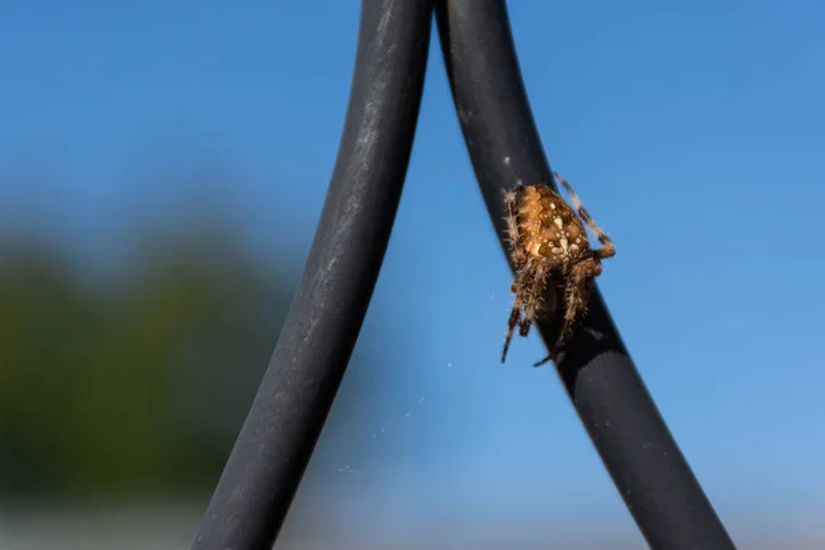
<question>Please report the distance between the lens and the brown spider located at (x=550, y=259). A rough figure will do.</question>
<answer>Approximately 26 cm.</answer>
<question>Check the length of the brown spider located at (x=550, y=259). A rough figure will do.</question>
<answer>About 3 cm.</answer>
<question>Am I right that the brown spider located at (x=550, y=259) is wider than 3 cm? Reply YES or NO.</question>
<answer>NO</answer>
